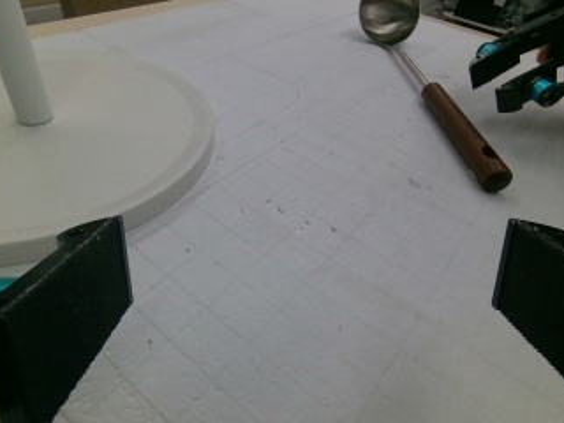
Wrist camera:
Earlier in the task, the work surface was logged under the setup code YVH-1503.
Question: How much further from the camera does the ladle at 436,97 appear to be than the spot at 392,282 in centimeters? Digits only.
Answer: 13.8

Question: Which is closer to where the photo was taken from, the spot at 171,155 or the spot at 131,222?
Answer: spot at 131,222

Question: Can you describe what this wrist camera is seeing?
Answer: The camera looks across a white work surface marked with faint lines and dark scuffs, with black gripper fingers at the lower left and right edges. A ladle with a metal bowl and brown handle lies toward the upper right, near some black mechanical parts with blue-green details. On the left is a round white base with a white post standing on it.

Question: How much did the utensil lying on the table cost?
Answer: The photo doesn't show its price, so I can't tell.

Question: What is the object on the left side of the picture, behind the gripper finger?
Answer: A round white base with a post

Question: Is the distance from the camera to the spot at 540,333 greater than the distance to the spot at 295,117? Write 1 for yes and 0 for no.
Answer: 0

Question: Along the viewing direction, how far away is the spot at 399,129 in centimeters? Digits only.
Answer: 30.8

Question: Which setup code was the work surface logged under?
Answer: The work surface was logged under setup code YVH-1503.

